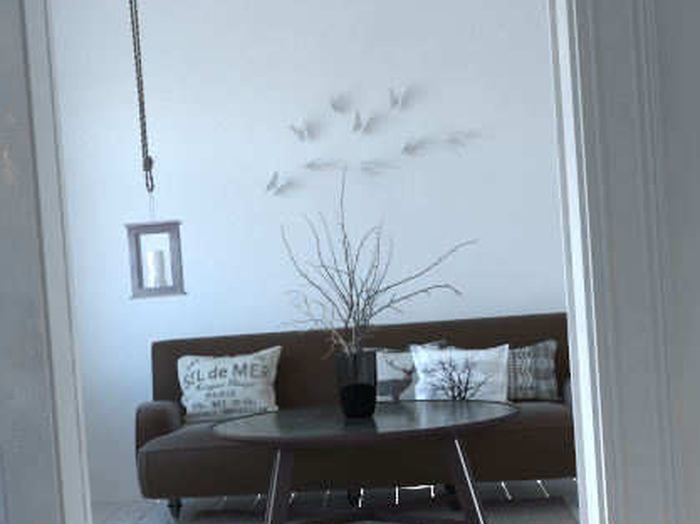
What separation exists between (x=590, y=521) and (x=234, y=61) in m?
4.35

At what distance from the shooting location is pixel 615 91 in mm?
3529

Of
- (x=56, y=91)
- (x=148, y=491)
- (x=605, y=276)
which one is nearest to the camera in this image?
(x=605, y=276)

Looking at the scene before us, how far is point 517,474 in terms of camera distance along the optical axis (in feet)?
21.6

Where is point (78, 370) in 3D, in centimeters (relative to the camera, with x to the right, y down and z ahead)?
(-72, 29, 389)

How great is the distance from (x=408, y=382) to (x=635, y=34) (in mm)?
3715

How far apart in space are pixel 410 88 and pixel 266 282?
1208 millimetres

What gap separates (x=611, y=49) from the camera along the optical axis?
353cm

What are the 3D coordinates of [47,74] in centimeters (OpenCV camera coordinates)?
(-78, -48, 381)

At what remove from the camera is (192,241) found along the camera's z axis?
7608 millimetres

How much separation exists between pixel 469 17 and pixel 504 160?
2.38ft

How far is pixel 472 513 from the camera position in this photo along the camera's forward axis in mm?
5864

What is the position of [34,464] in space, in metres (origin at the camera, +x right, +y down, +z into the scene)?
(-0.76, 0.49, 3.53)

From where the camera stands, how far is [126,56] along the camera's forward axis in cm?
762

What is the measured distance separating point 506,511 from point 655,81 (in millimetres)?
3488

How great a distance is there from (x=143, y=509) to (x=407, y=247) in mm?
1863

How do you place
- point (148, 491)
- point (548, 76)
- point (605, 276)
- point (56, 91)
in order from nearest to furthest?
point (605, 276) < point (56, 91) < point (148, 491) < point (548, 76)

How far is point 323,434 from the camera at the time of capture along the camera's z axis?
5746 mm

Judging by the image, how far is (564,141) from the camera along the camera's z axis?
3.78 metres

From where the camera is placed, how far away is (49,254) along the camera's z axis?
3.67 meters

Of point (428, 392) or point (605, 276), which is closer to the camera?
point (605, 276)

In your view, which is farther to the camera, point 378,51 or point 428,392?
point 378,51
